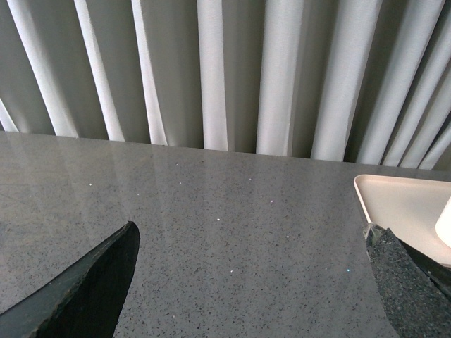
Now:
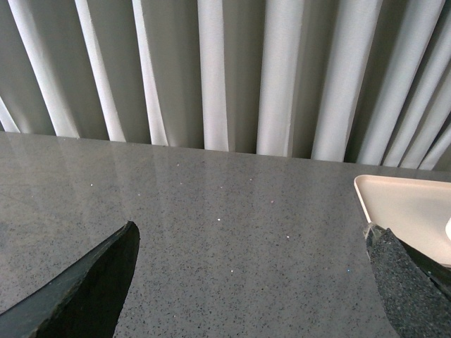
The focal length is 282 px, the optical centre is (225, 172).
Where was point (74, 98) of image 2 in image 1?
[73, 98]
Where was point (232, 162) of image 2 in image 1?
[232, 161]
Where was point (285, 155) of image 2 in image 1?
[284, 154]
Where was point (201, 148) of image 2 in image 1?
[201, 147]
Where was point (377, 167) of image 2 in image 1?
[377, 166]
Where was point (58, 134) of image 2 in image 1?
[57, 134]
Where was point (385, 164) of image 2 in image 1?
[385, 163]
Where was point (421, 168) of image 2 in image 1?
[420, 168]
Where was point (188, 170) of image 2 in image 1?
[187, 170]
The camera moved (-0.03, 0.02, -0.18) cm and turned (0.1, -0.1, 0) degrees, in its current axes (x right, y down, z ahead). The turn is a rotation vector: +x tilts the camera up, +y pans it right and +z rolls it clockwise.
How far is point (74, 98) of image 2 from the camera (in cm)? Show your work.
Match in image 1: (73, 98)
Lens distortion: small
Corrected for the turn = (73, 98) rotated by (-0.1, 0.1, 0) degrees = (74, 99)
Parallax in y = 99 - 98 = 1 px, too small to triangulate
Estimated depth ≈ 70.9 cm
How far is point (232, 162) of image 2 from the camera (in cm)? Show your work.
Match in image 1: (232, 161)
Lens distortion: small
Corrected for the turn = (232, 161) rotated by (-0.1, 0.1, 0) degrees = (232, 161)
Parallax in y = 161 - 162 = -1 px, too small to triangulate
Estimated depth ≈ 65.4 cm
